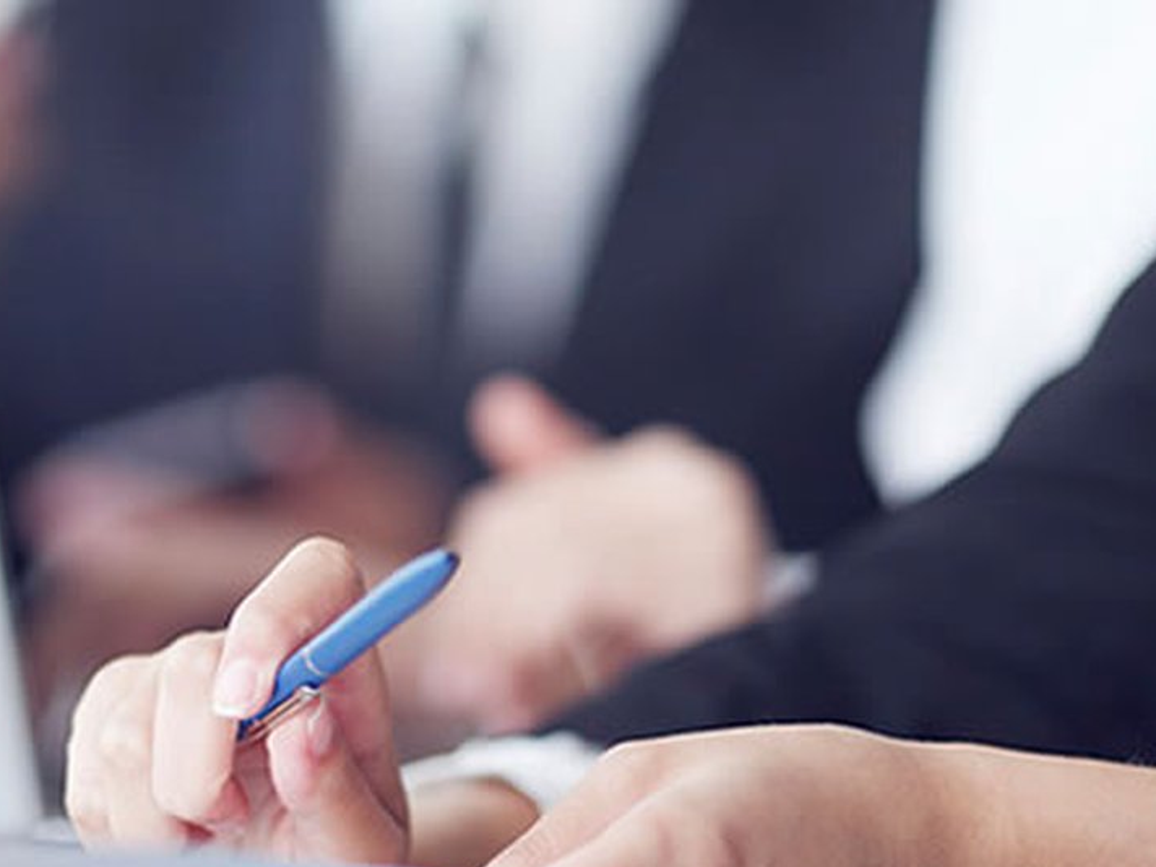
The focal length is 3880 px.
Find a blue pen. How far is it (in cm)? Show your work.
Position in the image: (349, 637)
Edge pixels: (239, 734), (450, 552)
Apparent span = sqrt((450 - 239)^2 + (734 - 552)^2) = 279 px
True span: about 6.5 cm
Distance from the camera = focal length * true span / apparent span = 3880 * 6.5 / 279 = 90.4 cm
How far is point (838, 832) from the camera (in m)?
0.924
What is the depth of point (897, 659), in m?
1.251
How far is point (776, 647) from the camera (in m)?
1.239
